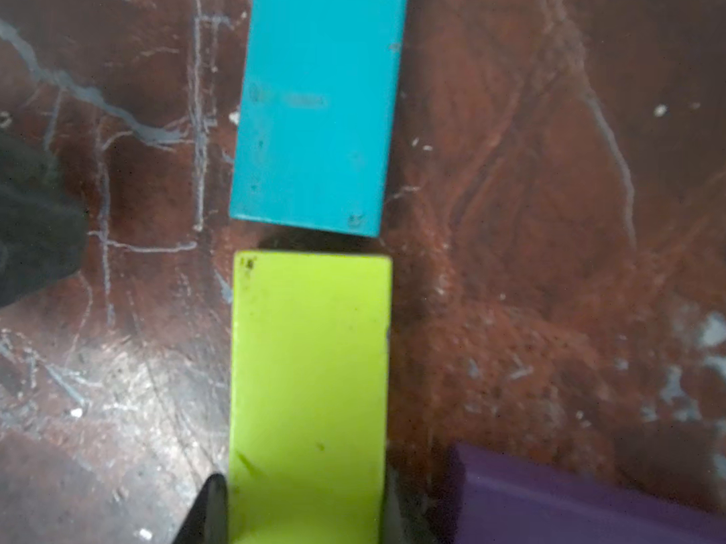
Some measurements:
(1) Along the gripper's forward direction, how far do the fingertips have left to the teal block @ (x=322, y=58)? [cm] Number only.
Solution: 2.7
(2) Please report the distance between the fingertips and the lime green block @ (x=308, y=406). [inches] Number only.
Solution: 0.9
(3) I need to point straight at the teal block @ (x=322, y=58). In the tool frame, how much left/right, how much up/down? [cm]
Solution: 0.4 right / 7.7 up
